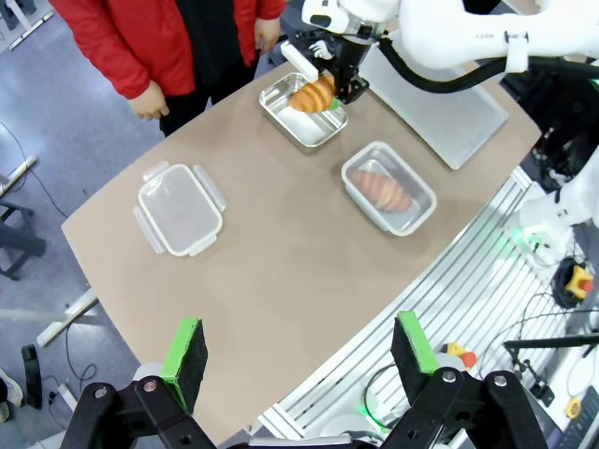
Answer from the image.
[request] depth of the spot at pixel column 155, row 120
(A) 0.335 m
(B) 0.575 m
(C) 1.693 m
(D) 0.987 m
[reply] C
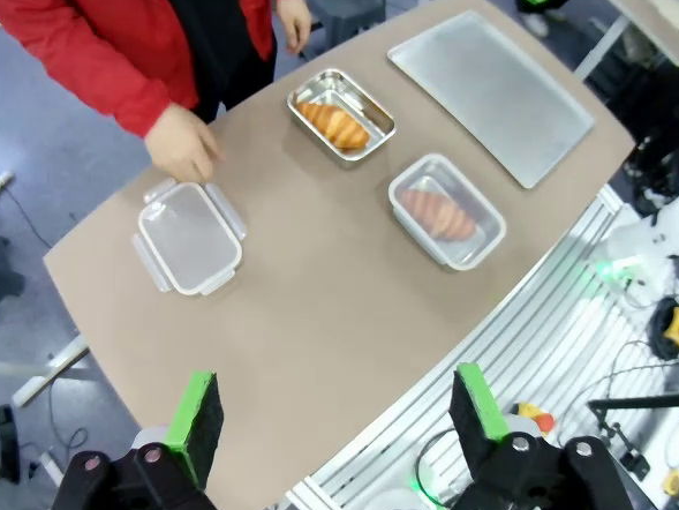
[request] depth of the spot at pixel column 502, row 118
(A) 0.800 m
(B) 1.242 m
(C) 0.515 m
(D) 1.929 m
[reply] A
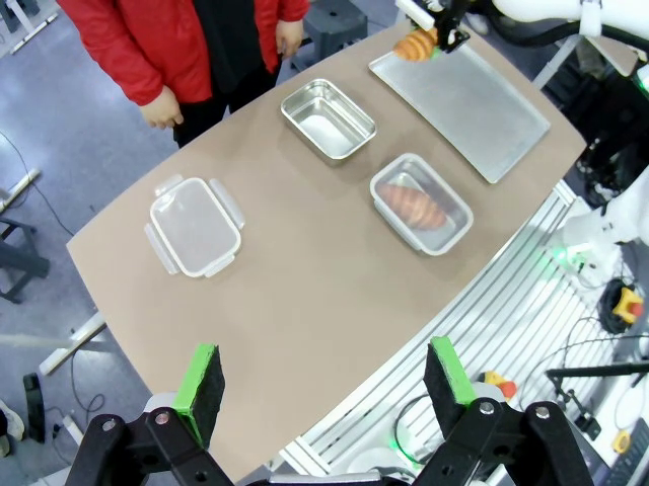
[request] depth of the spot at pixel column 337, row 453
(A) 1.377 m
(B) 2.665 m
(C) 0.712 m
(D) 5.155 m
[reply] C
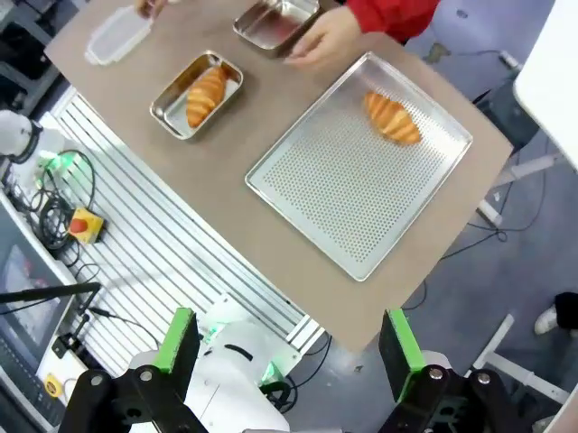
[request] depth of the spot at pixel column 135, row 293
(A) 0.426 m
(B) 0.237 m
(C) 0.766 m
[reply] C
